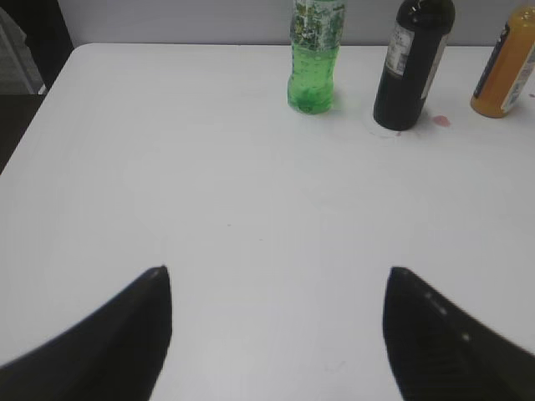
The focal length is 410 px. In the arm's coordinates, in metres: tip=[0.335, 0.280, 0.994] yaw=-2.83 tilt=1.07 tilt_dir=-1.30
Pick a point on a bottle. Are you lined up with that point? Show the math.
Bottle: pixel (424, 21)
Going straight down, the gripper lands: below the image
Gap right in the image ≈ 0.165 m
Gap up in the image ≈ 0.365 m
Image right, in the arm's axes = (cos(yaw), sin(yaw)) = (cos(-2.83), sin(-2.83)) = (-0.952, -0.307)
Image up, in the arm's axes = (-sin(yaw), cos(yaw)) = (0.307, -0.952)
Move = gap right · image right + gap up · image up = 0.165 · (-0.952, -0.307) + 0.365 · (0.307, -0.952) = (-0.045, -0.398) m
Goal = tip + move = (0.335, 0.280) + (-0.045, -0.398) = (0.290, -0.118) m
Length of the move = √((-0.045)² + (-0.398)²) = 0.401 m
Lined up (within 0.02 m)? 0.401 ≥ 0.02, so no
